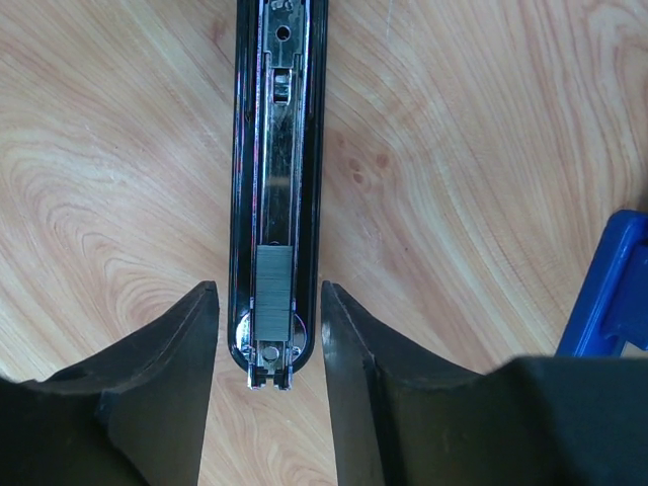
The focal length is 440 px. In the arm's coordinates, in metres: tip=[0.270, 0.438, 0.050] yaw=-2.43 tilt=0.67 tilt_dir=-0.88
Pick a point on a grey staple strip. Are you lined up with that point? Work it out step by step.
Grey staple strip: at (271, 326)
Spot straight below the gripper: (251, 292)
Offset right in the image: about 0.007 m
Offset up in the image: about -0.013 m
Image right, in the arm's axes = (cos(yaw), sin(yaw)) = (cos(-2.43), sin(-2.43)) = (-0.757, -0.653)
Image up, in the arm's axes = (-sin(yaw), cos(yaw)) = (0.653, -0.757)
Move = offset right * image right + offset up * image up = 0.007 * (-0.757, -0.653) + (-0.013) * (0.653, -0.757) = (-0.014, 0.005) m
New position = tip + move = (0.270, 0.438) + (-0.014, 0.005) = (0.256, 0.443) m
Distance to move = sqrt((-0.014)^2 + 0.005^2) = 0.015 m
Lined up (within 0.02 m)? 0.015 < 0.02, so yes
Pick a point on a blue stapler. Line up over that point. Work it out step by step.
Blue stapler: at (638, 308)
Spot straight below the gripper: (251, 292)
Offset right in the image: about 0.146 m
Offset up in the image: about -0.012 m
Image right, in the arm's axes = (cos(yaw), sin(yaw)) = (cos(-2.43), sin(-2.43)) = (-0.757, -0.653)
Image up, in the arm's axes = (-sin(yaw), cos(yaw)) = (0.653, -0.757)
Move = offset right * image right + offset up * image up = 0.146 * (-0.757, -0.653) + (-0.012) * (0.653, -0.757) = (-0.118, -0.086) m
New position = tip + move = (0.270, 0.438) + (-0.118, -0.086) = (0.152, 0.352) m
Distance to move = sqrt((-0.118)^2 + (-0.086)^2) = 0.146 m
Already lined up (within 0.02 m)? 0.146 >= 0.02, so no
